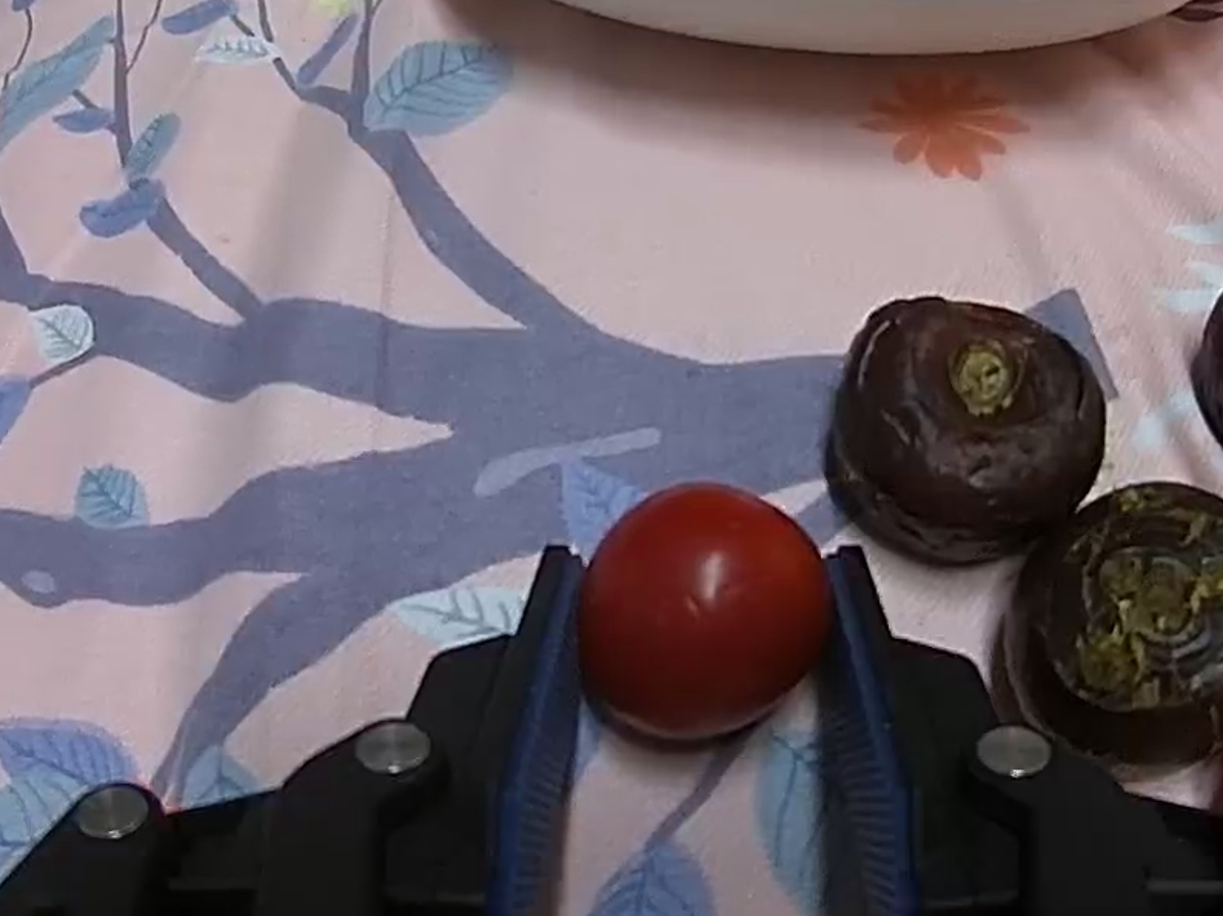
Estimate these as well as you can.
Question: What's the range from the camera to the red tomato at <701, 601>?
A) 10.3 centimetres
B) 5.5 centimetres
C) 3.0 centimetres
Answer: A

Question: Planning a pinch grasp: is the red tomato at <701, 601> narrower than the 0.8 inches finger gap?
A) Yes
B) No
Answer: B

